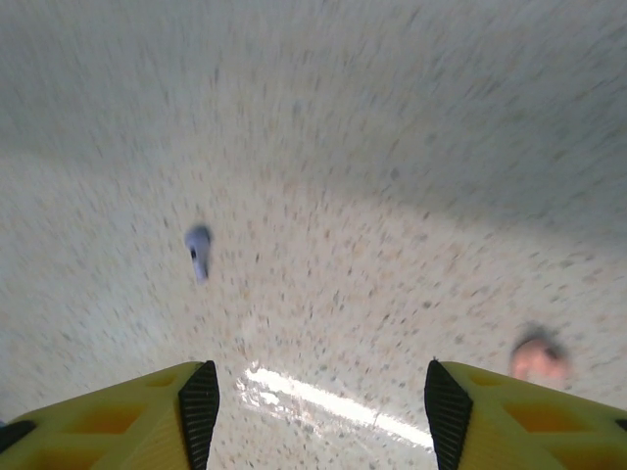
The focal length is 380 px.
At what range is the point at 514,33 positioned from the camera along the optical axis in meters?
0.20

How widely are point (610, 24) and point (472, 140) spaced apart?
8.1cm

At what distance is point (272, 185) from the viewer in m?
0.24

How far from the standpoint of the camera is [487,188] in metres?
0.20

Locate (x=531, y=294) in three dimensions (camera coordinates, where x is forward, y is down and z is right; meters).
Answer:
(0.192, 0.028, 0.109)

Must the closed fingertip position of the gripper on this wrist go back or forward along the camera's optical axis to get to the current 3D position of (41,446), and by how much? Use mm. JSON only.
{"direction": "back", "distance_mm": 36}

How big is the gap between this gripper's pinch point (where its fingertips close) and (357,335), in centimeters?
12.9

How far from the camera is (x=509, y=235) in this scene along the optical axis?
0.642 feet

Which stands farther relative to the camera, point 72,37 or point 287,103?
point 72,37

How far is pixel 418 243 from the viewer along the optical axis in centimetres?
21.0

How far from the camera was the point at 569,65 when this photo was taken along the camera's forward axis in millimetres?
189

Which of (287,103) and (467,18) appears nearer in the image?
(467,18)

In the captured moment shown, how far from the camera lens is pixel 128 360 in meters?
0.27

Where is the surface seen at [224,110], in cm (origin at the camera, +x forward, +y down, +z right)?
(25.0, -8.4, -5.9)

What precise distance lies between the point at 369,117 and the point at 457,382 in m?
0.17

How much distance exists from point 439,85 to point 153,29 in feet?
0.67

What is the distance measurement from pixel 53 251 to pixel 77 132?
0.09 m

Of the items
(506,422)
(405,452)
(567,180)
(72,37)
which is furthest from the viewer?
(72,37)

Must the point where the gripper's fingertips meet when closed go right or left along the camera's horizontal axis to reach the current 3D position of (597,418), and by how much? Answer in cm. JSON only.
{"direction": "right", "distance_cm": 4.5}

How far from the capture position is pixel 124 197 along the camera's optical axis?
0.897 ft

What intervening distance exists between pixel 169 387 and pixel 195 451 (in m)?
0.02

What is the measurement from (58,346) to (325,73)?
10.93 inches

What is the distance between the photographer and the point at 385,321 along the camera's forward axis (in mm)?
214

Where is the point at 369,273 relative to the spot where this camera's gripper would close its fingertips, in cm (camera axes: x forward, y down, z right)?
(12.5, -1.5, 3.0)

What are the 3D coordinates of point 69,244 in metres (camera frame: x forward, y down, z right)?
(0.289, 0.004, -0.187)

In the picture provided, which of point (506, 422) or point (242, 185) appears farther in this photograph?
point (242, 185)

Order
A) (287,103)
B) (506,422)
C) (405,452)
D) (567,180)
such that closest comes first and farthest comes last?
(506,422) → (567,180) → (405,452) → (287,103)
